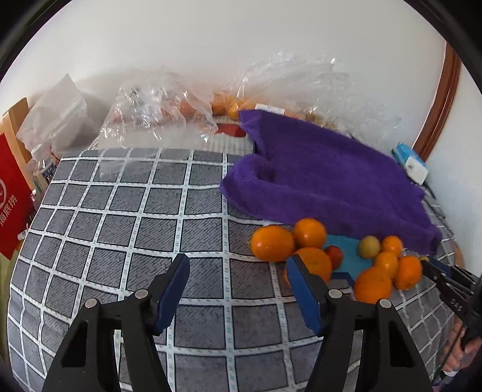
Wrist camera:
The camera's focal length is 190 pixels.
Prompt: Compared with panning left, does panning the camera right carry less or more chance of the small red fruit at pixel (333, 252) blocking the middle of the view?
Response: more

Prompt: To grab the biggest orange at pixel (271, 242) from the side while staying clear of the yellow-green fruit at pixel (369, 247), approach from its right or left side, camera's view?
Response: left

